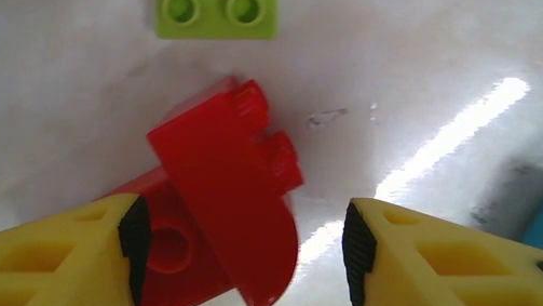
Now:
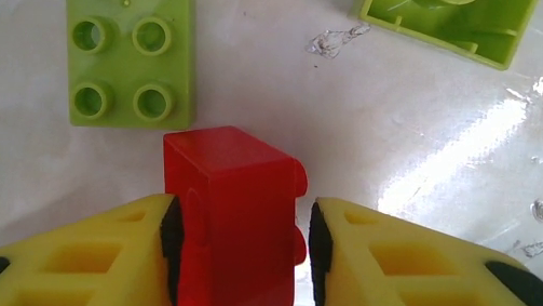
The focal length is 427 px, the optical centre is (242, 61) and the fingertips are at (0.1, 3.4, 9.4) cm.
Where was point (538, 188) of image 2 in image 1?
out of view
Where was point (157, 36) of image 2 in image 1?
out of view
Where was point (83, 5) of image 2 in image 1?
out of view
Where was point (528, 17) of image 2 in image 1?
out of view
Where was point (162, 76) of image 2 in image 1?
out of view
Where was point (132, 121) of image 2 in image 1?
[224, 27]
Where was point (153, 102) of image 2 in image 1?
[247, 7]
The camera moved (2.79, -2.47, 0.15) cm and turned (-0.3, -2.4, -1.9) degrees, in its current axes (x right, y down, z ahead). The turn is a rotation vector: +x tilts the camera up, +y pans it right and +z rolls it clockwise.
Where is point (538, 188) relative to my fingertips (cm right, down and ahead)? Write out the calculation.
Same point in image 1: out of view, so can't triangulate
Depth ≈ 10.9 cm
Right of the camera ≈ 7.7 cm
Down from the camera ≈ 3.3 cm
From the fingertips = (right, down, depth) − fingertips = (7.7, 3.3, 10.9) − (0.1, 3.4, 9.4) = (7.6, -0.1, 1.5) cm
Is that point where the fingertips would close? no
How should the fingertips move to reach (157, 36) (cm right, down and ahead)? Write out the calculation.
Same point in image 1: out of view, so can't triangulate
Depth ≈ 10.7 cm
Right of the camera = (x − centre x) × depth / focal length = (157 − 242) × 10.7 / 427 = -2.1 cm
Down from the camera = (y − centre y) × depth / focal length = (36 − 61) × 10.7 / 427 = -0.6 cm
From the fingertips = (right, down, depth) − fingertips = (-2.1, -0.6, 10.7) − (0.1, 3.4, 9.4) = (-2.2, -4.0, 1.3) cm
Is that point where the fingertips would close? no
